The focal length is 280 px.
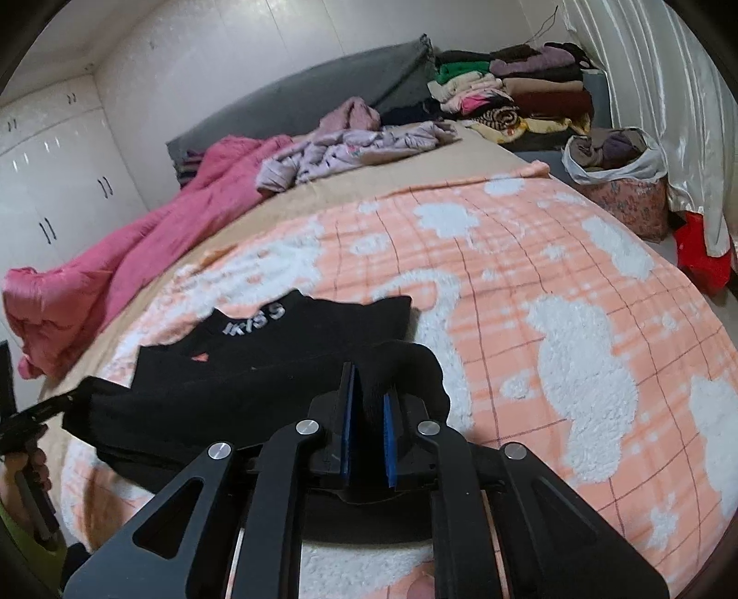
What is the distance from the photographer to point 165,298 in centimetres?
52.4

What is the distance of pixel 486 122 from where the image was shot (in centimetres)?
112.8

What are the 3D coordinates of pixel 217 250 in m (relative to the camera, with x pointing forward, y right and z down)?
(0.588, -0.351, -0.122)

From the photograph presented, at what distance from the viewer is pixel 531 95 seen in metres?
0.995

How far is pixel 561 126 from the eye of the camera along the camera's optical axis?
101.3cm

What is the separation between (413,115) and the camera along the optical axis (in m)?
1.422

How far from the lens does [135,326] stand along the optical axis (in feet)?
1.641

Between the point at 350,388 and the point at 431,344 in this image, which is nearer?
the point at 350,388

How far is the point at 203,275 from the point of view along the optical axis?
0.523 metres

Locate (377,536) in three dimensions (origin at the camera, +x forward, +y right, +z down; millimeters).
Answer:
(131, 6, 145)

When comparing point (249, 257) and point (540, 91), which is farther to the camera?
point (540, 91)

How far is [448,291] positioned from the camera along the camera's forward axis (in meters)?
0.290

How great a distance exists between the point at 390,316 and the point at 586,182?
123.0 cm

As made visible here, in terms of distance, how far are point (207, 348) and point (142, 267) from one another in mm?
741

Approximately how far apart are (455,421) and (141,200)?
326.8 cm

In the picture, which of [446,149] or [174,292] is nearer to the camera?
[174,292]

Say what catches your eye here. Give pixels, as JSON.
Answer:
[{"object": "curtain", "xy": [669, 92]}]

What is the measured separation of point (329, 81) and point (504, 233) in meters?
1.874
